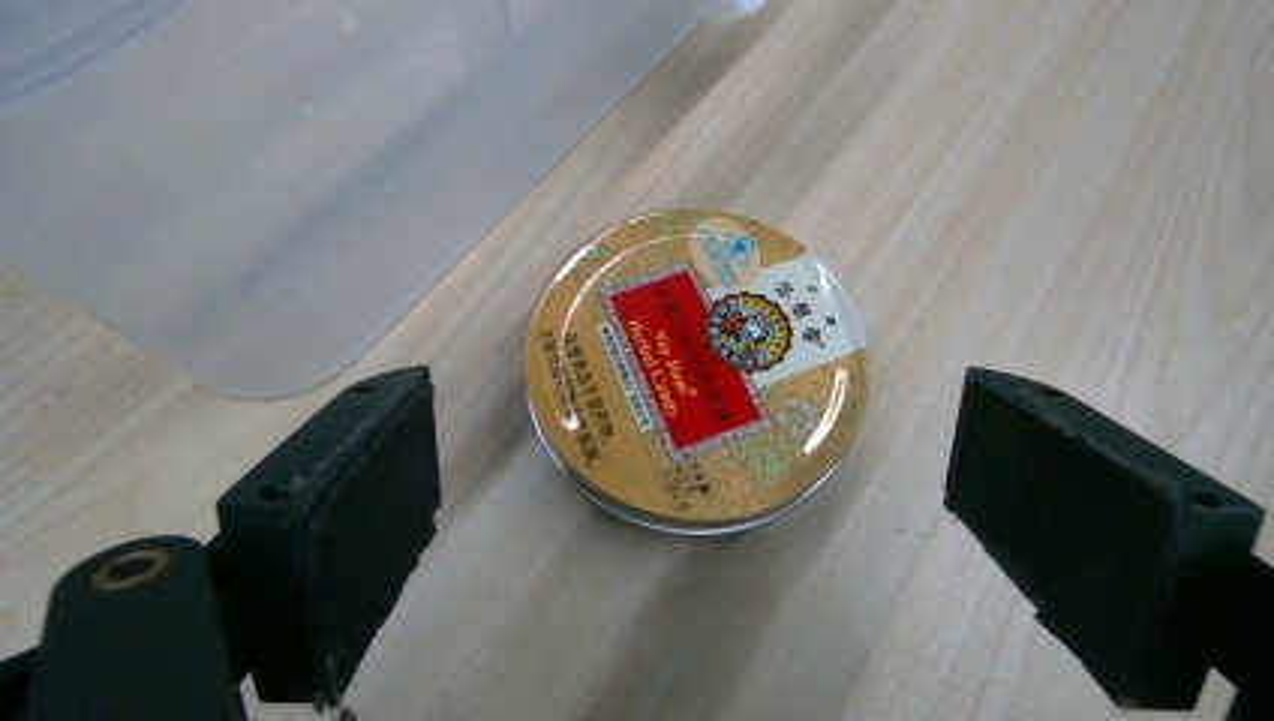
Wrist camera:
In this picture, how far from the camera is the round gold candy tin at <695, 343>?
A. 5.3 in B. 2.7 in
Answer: A.
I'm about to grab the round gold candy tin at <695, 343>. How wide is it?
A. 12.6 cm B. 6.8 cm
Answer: B.
